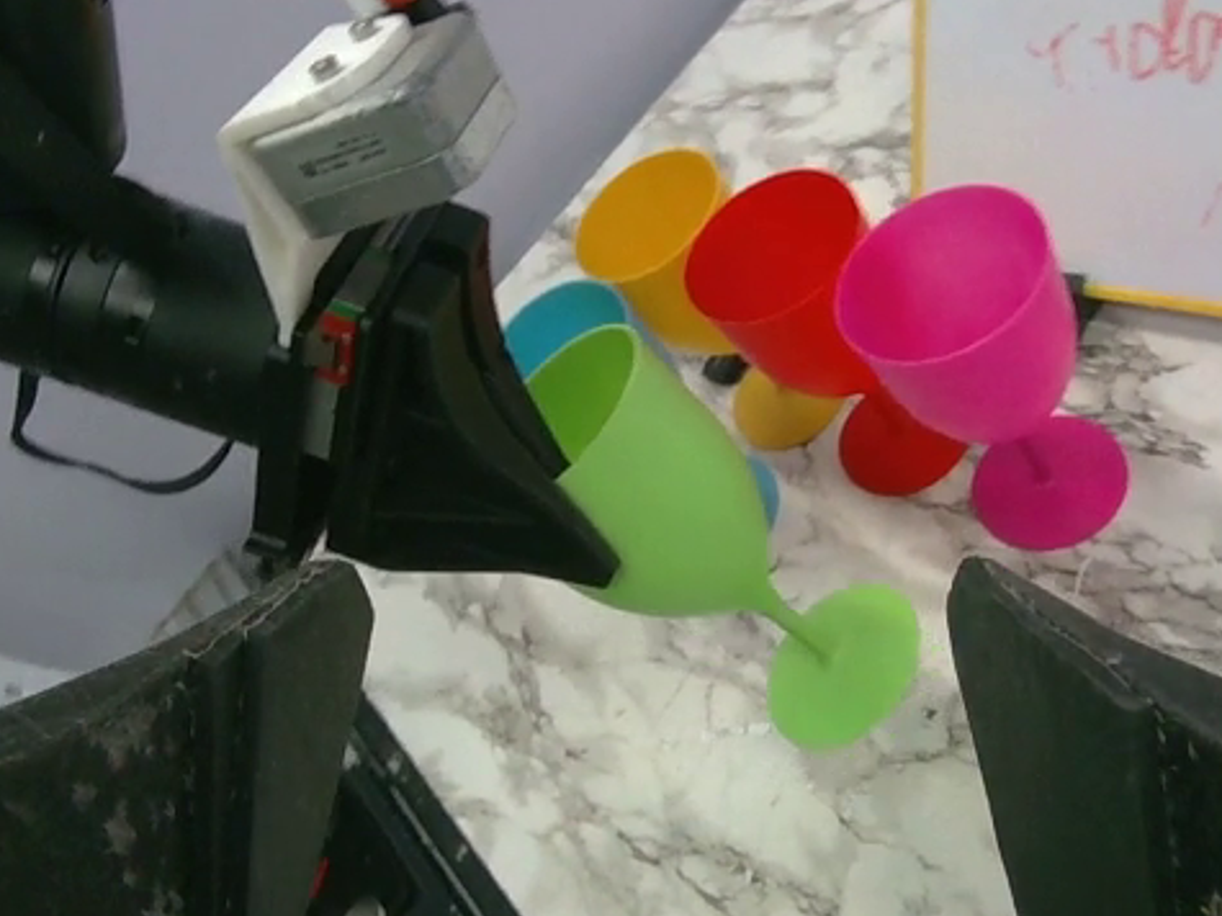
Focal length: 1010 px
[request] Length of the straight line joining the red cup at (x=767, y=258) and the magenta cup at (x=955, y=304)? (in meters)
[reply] 0.094
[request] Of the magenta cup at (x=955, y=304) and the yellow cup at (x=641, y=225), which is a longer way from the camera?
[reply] yellow cup
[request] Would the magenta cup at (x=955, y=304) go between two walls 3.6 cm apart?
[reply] No
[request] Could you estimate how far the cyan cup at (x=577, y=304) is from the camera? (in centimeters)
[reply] 49.8
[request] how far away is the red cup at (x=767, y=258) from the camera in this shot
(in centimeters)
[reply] 47.8
